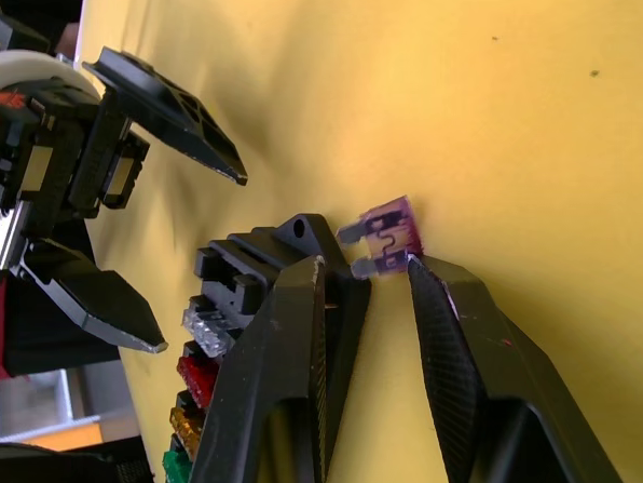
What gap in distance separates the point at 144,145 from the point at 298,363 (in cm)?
16.4

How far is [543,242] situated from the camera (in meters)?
0.081

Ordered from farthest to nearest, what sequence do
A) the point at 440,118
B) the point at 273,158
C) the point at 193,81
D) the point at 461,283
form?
the point at 193,81 → the point at 273,158 → the point at 440,118 → the point at 461,283

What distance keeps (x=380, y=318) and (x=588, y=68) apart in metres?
0.073

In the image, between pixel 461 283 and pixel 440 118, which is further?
pixel 440 118

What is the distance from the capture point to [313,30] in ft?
0.446

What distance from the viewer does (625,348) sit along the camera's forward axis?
0.231 feet

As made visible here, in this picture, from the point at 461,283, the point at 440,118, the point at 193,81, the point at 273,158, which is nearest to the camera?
the point at 461,283

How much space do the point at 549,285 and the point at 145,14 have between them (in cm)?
29.0

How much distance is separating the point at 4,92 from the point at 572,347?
0.201 meters

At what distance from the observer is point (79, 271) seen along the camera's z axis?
0.180 metres

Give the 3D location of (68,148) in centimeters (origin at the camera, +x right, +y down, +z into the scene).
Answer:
(-10.0, -3.7, 16.7)

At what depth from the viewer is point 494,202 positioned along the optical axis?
0.089 metres

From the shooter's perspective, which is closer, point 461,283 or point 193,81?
point 461,283

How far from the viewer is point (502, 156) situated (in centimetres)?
8.7

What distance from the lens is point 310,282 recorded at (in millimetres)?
83

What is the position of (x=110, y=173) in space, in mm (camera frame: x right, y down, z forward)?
(-93, -30, 186)

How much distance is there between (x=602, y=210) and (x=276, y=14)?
12.9 centimetres

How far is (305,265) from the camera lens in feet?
0.314

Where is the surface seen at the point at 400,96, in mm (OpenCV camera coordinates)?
(21, -38, 109)

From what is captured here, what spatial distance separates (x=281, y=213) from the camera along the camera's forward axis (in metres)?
0.151

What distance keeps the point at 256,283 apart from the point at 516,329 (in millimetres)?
65

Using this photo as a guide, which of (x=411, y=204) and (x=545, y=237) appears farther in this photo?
(x=411, y=204)
